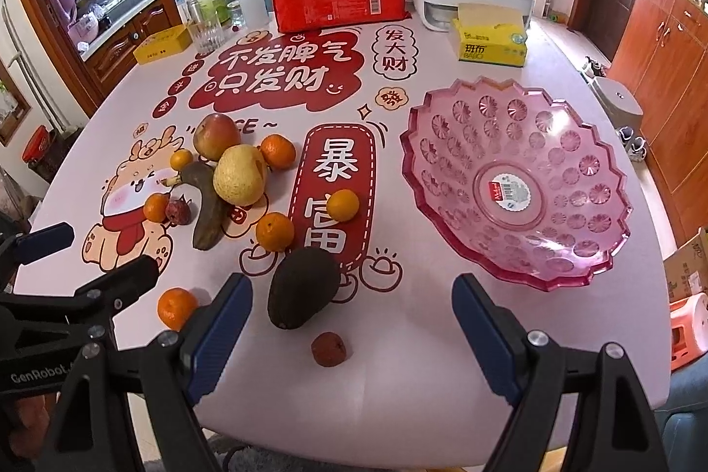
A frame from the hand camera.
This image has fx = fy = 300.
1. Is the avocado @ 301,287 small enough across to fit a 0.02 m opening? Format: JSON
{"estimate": false}
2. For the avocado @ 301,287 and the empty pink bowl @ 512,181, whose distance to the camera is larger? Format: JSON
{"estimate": "empty pink bowl"}
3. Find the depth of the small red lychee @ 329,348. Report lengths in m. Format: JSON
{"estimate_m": 0.232}
